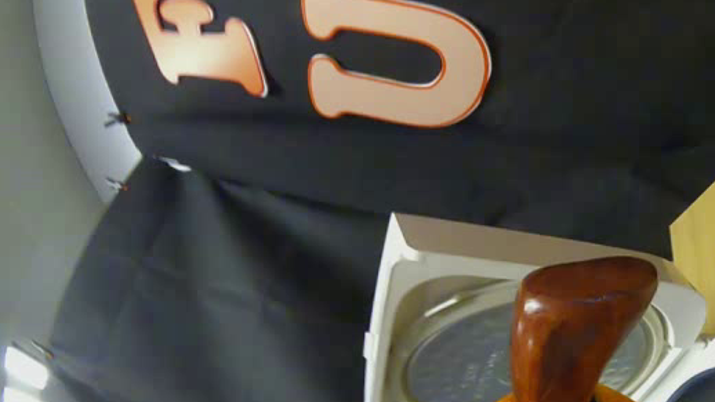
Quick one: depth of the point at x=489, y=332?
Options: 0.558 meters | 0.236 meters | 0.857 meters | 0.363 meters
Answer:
0.236 meters
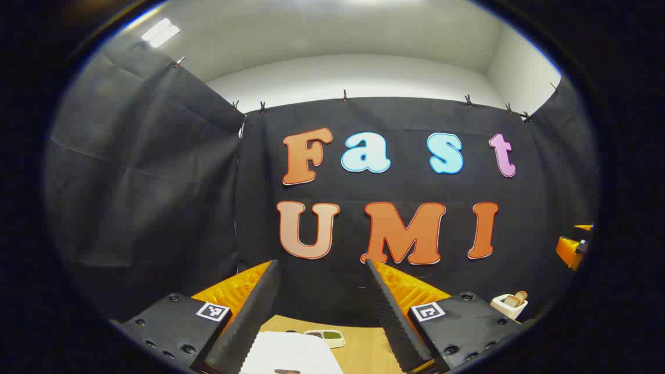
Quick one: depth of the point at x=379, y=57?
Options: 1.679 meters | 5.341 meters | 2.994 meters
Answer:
1.679 meters
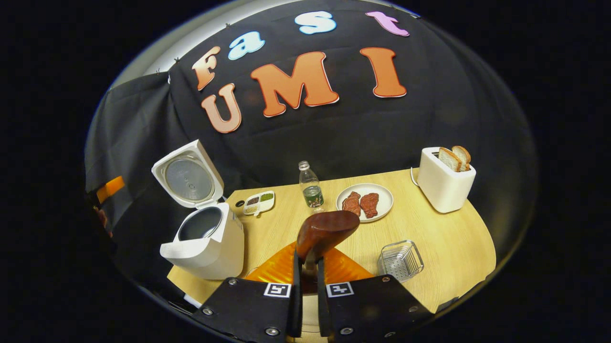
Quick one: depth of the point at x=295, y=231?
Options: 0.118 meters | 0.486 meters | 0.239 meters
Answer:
0.486 meters
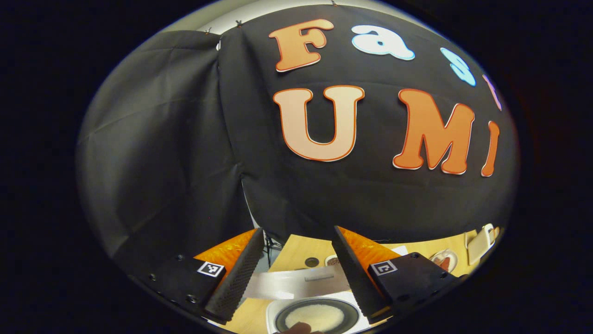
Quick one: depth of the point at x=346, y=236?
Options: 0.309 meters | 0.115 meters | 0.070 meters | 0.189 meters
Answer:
0.115 meters
